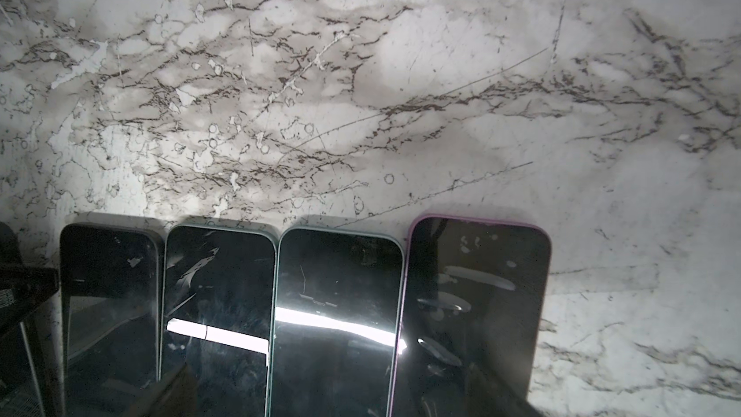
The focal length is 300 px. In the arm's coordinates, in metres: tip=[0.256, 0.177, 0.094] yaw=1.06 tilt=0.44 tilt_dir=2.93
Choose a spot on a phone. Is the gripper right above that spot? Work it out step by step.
Phone: at (339, 278)
Going straight down, the gripper lands at: (343, 302)
Offset right in the image ≈ -0.002 m
Offset up in the image ≈ 0.013 m
Image right, in the arm's axes = (cos(yaw), sin(yaw)) = (cos(1.06), sin(1.06)) = (0.489, 0.872)
Image up, in the arm's axes = (-sin(yaw), cos(yaw)) = (-0.872, 0.489)
Move = offset right · image right + offset up · image up = -0.002 · (0.489, 0.872) + 0.013 · (-0.872, 0.489) = (-0.012, 0.005) m
Target = tip + move = (0.256, 0.177) + (-0.012, 0.005) = (0.244, 0.182) m
Length of the move = √((-0.012)² + 0.005²) = 0.013 m
Lined up (within 0.02 m)? 0.013 < 0.02, so yes
